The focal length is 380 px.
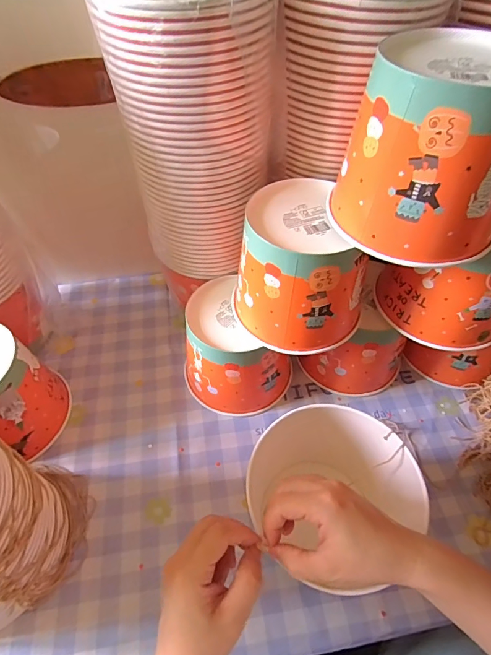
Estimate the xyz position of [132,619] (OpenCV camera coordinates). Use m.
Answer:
(-0.120, 0.308, 0.399)

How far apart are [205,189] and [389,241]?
206 mm

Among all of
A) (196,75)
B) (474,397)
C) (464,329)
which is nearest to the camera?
(196,75)

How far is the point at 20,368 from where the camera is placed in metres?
0.45

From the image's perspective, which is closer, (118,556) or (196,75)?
(196,75)

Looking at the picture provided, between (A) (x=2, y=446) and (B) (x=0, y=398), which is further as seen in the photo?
(B) (x=0, y=398)

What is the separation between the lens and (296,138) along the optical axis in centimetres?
41.8

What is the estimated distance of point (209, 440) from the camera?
52.0 cm

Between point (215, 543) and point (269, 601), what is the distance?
197mm

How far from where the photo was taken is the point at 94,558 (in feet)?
1.42

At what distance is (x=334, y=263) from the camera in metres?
0.36

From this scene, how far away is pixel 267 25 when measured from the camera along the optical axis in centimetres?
32.9

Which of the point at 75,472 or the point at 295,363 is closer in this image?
the point at 75,472

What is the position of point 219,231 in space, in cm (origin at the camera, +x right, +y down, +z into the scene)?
(-3.2, -11.7, 46.3)

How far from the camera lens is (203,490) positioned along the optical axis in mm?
478

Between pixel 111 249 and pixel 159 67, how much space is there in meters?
0.42

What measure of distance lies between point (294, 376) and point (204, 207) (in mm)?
290

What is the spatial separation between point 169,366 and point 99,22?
0.42 m

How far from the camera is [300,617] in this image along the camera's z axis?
15.78 inches

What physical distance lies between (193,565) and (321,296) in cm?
25.7

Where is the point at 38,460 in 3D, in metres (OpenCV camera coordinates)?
(-0.272, 0.175, 0.498)

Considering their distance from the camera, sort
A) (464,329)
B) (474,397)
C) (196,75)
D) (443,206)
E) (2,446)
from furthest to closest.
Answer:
(474,397) > (464,329) > (2,446) > (196,75) > (443,206)

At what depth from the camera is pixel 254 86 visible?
13.92 inches
